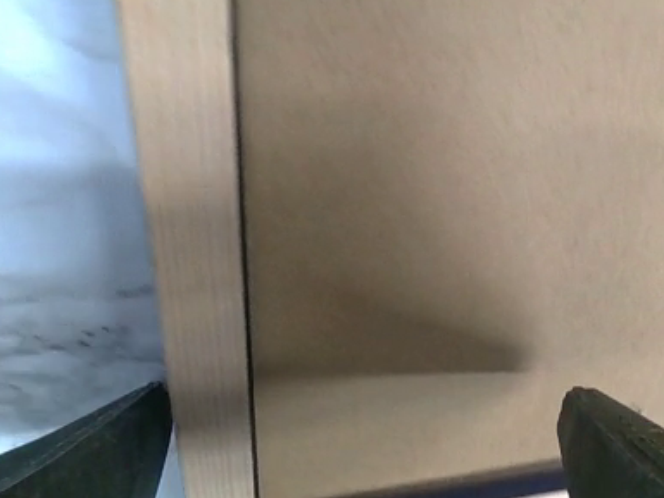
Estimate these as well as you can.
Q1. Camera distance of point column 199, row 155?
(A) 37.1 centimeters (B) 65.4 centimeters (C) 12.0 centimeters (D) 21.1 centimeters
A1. C

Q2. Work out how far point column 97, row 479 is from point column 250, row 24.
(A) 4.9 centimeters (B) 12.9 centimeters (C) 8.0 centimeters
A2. C

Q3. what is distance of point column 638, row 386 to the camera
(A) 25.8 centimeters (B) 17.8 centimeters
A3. B

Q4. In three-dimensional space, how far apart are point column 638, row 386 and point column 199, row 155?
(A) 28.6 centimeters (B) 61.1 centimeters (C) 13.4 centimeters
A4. C

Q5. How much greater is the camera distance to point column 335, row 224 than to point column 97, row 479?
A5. 2.5 centimeters.

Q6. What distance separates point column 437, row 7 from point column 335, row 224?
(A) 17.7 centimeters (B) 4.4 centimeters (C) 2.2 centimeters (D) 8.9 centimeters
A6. B

